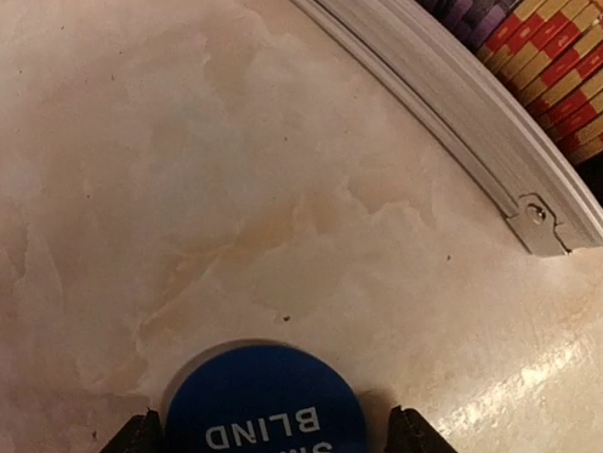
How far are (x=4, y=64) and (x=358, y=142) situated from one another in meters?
0.114

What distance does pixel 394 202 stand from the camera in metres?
0.108

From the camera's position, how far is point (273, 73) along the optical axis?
11.1cm

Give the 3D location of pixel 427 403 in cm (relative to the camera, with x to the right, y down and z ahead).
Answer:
(3.3, 4.5, 10.0)

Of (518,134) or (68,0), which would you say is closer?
(518,134)

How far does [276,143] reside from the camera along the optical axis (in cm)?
10.8

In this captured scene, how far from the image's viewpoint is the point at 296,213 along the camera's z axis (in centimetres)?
10.6

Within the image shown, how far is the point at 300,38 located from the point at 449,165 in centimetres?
5.4

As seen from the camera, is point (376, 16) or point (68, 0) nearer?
point (376, 16)

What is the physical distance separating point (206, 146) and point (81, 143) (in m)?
0.036

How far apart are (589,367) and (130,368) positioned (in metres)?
0.129

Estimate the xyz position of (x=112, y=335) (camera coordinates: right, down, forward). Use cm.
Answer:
(-4.7, 2.8, 9.8)

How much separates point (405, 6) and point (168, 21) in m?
0.070

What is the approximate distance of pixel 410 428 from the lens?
8.3 cm

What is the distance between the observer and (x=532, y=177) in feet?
0.285

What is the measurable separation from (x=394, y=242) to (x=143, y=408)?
7.6cm

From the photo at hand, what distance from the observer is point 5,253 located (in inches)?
3.91

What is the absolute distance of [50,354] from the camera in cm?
9.6

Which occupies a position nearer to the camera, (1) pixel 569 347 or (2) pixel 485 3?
(2) pixel 485 3

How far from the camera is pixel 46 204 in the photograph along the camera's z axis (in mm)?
102

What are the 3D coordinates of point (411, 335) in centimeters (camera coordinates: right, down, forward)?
(2.8, 2.7, 10.3)
